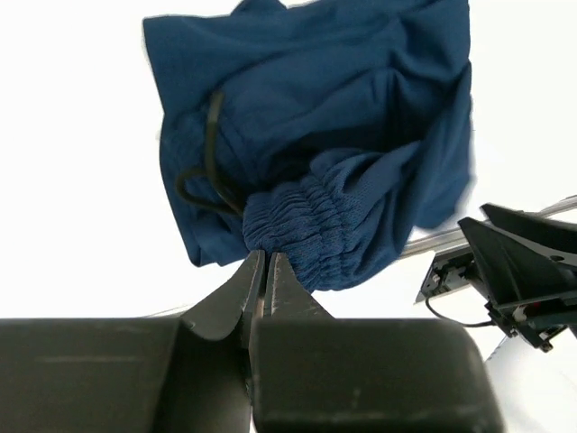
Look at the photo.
From where the picture was taken, pixel 129,263 is about 33.0 cm away.
Judging by eye, pixel 546,205 is 56.9 cm from the camera.
Between pixel 270,132 and pixel 472,156, the lens is nearest to pixel 270,132.
Measured from the camera, pixel 280,299 is 9.2 cm away.
Along the camera's viewing axis, pixel 194,13 is 22.3 cm out.
The depth of pixel 265,219 is 19.1 cm.
The Euclidean distance from pixel 472,156 to pixel 270,132 measures 29.0 cm.
